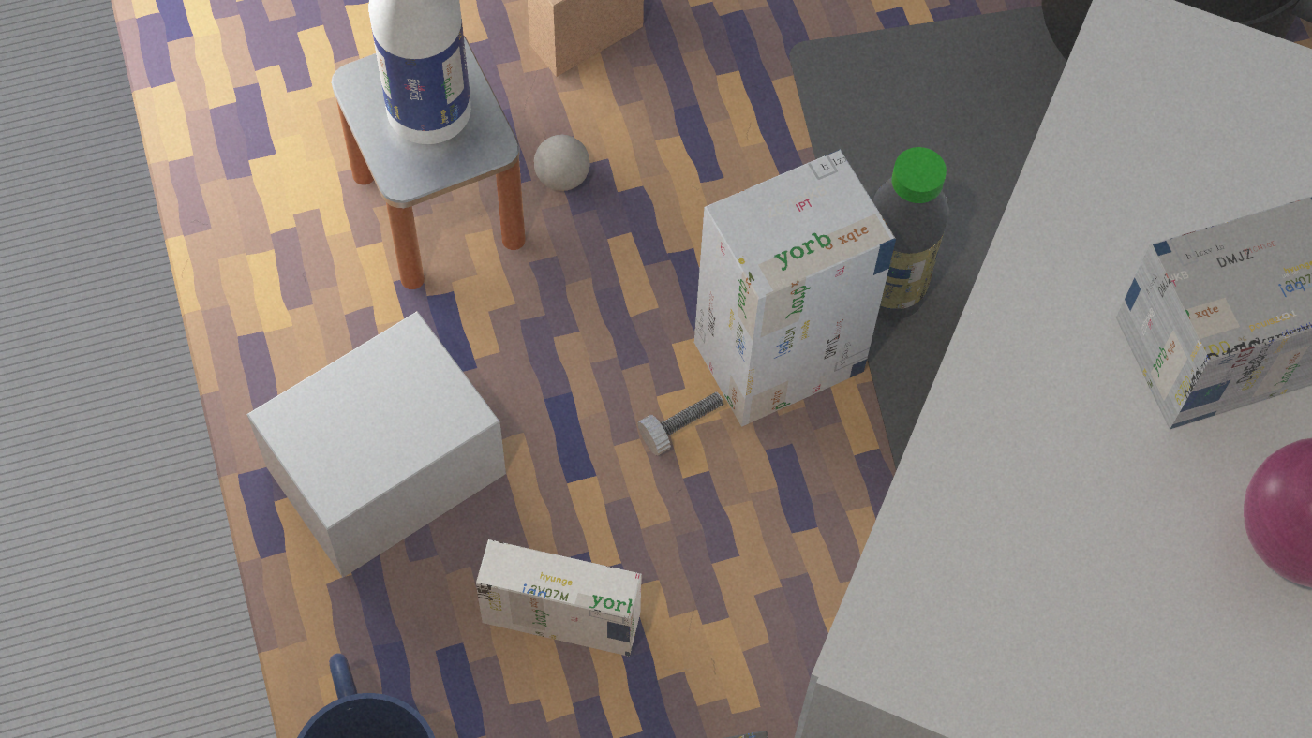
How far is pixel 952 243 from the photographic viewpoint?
137.9 cm

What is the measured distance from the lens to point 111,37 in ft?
7.400

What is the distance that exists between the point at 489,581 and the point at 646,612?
0.113m

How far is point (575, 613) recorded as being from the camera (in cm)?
121.0

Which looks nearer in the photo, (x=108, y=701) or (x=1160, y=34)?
(x=1160, y=34)

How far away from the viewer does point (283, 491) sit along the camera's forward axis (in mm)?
1295

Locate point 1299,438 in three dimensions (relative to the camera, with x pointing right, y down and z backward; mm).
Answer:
(309, 34, -1028)

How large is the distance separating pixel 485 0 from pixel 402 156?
22.7 cm

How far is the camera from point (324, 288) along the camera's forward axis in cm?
135.9

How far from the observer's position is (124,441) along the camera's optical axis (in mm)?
2055

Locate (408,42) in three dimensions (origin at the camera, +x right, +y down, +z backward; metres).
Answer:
(-0.137, -0.180, -1.180)

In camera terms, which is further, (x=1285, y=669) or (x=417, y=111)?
(x=417, y=111)

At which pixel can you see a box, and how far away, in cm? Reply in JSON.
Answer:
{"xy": [380, 443], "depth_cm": 122.7}

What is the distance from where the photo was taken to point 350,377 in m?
1.245

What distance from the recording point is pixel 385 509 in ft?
4.046

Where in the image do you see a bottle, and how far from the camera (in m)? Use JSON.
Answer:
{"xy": [913, 228], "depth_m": 1.255}

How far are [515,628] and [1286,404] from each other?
46.7cm

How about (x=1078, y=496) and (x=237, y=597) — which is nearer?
(x=1078, y=496)

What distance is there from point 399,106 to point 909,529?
42.6 cm
